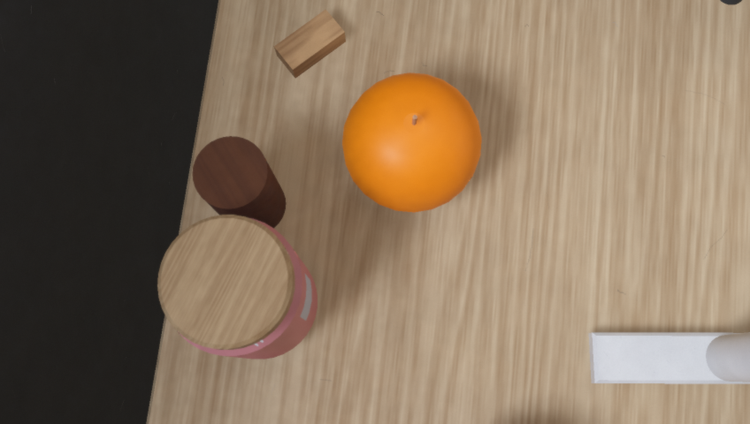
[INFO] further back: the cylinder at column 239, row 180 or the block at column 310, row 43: the block
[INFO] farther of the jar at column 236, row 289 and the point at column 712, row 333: the point at column 712, row 333
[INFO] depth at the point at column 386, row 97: 43.5 centimetres
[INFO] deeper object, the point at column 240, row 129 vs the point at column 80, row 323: the point at column 80, row 323
